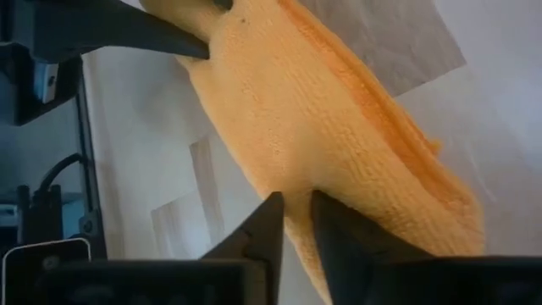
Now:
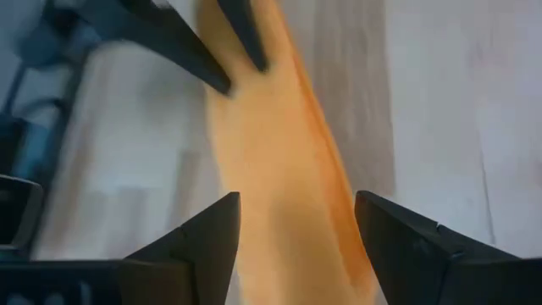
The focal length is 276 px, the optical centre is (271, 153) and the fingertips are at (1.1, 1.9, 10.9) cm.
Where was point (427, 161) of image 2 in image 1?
out of view
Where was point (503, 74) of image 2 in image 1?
out of view
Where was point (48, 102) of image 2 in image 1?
[70, 160]
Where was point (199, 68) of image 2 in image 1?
[165, 41]
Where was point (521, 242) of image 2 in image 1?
out of view
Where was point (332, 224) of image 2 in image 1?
[388, 146]
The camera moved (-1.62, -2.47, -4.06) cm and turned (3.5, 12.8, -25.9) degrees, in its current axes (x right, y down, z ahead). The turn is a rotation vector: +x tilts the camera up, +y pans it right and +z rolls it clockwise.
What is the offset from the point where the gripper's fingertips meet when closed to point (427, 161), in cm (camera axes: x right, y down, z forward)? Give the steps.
Match in image 1: out of view, so can't triangulate
Depth by eye ≈ 15.8 cm
Right of the camera = (x − centre x) × depth / focal length = (427 − 271) × 15.8 / 276 = 8.9 cm
Down from the camera = (y − centre y) × depth / focal length = (161 − 153) × 15.8 / 276 = 0.5 cm
Offset = (right, down, depth) − fingertips = (8.9, 0.5, 15.8) − (1.1, 1.9, 10.9) = (7.8, -1.4, 4.9) cm
Between the fingers? no
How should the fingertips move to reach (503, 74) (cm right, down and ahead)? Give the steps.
Match in image 1: out of view, so can't triangulate
Depth by eye ≈ 16.3 cm
Right of the camera ≈ 13.9 cm
Down from the camera ≈ -4.8 cm
Offset = (right, down, depth) − fingertips = (13.9, -4.8, 16.3) − (1.1, 1.9, 10.9) = (12.8, -6.7, 5.4) cm
Between the fingers? no
